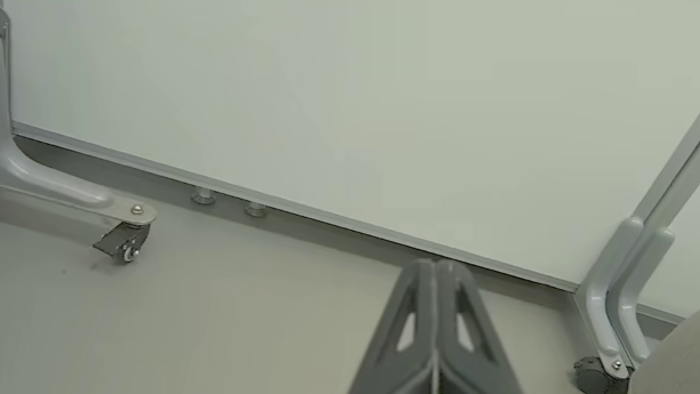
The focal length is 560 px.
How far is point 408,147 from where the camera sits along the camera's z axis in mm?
844

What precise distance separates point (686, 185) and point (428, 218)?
0.421 m

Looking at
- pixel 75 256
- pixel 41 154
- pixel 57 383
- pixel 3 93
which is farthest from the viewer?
pixel 41 154

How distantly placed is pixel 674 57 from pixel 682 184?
214 mm

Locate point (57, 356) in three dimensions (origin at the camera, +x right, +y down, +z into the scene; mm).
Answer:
(-326, 180, 650)

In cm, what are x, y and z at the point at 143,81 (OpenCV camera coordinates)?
(-27.7, -15.5, 81.4)

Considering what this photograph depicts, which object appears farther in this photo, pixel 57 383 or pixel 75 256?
pixel 75 256

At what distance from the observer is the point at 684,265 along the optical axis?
3.039ft

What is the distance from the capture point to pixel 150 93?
82.2cm

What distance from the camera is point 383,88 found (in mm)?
803

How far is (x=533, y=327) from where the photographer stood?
93.5cm

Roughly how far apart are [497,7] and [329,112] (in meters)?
0.269

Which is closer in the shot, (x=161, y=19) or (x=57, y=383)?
(x=57, y=383)

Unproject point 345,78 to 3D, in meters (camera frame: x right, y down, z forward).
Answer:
(-0.004, -0.162, 0.797)

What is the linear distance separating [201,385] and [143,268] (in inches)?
8.28

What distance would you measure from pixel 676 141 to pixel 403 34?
449mm

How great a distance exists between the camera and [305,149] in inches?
33.60

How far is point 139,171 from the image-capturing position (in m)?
0.968

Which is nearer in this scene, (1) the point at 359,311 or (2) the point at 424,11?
(2) the point at 424,11

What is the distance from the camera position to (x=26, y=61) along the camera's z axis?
0.806 metres

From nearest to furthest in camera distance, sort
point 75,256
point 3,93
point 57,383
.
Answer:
1. point 57,383
2. point 3,93
3. point 75,256

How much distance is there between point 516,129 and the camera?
0.823 metres

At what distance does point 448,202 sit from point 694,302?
0.522 meters
